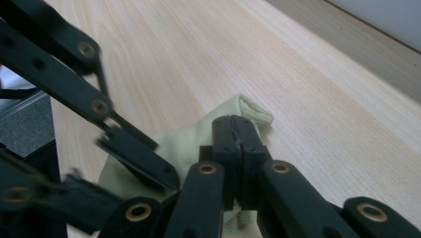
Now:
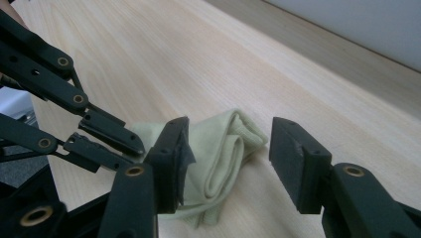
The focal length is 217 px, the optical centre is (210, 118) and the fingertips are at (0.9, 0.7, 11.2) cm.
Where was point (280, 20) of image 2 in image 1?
[337, 21]
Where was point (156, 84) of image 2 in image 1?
[183, 74]
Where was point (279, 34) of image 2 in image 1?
[334, 37]
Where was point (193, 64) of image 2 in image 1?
[228, 58]
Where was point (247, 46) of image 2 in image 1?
[294, 45]
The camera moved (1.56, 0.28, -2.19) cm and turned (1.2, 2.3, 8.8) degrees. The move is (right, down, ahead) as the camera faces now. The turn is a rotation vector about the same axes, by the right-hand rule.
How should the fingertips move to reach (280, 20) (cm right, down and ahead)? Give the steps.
Match in image 1: (337, 21)
Lens distortion: small
Without the rotation = (337, 21) rotated by (-1.2, -2.3, -8.8) degrees = (309, 11)
Parallax in x = 309 − 280 = 29 px
Pixels from centre = 309 − 210 = 99 px
Depth = (focal length × move right − pixels from centre × move ahead) ÷ parallax = (217 × 1.56 − 99 × (-2.19)) ÷ 29 = (338.52 − (-216.81)) ÷ 29 = 555.33 ÷ 29 = 19.1 cm
Right of the camera ≈ 6.3 cm
Down from the camera ≈ -8.8 cm
From the fingertips = (right, down, depth) − fingertips = (6.3, -8.8, 19.1) − (0.9, 0.7, 11.2) = (5.4, -9.5, 7.9) cm
Between the fingers? no
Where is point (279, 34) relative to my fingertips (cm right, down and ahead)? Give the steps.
Match in image 1: (334, 37)
Lens distortion: small
Without the rotation = (334, 37) rotated by (-1.2, -2.3, -8.8) degrees = (309, 27)
Parallax in x = 309 − 279 = 30 px
Pixels from centre = 309 − 210 = 99 px
Depth = (focal length × move right − pixels from centre × move ahead) ÷ parallax = (217 × 1.56 − 99 × (-2.19)) ÷ 30 = (338.52 − (-216.81)) ÷ 30 = 555.33 ÷ 30 = 18.5 cm
Right of the camera ≈ 6.0 cm
Down from the camera ≈ -7.3 cm
From the fingertips = (right, down, depth) − fingertips = (6.0, -7.3, 18.5) − (0.9, 0.7, 11.2) = (5.1, -8.0, 7.3) cm
Between the fingers? no
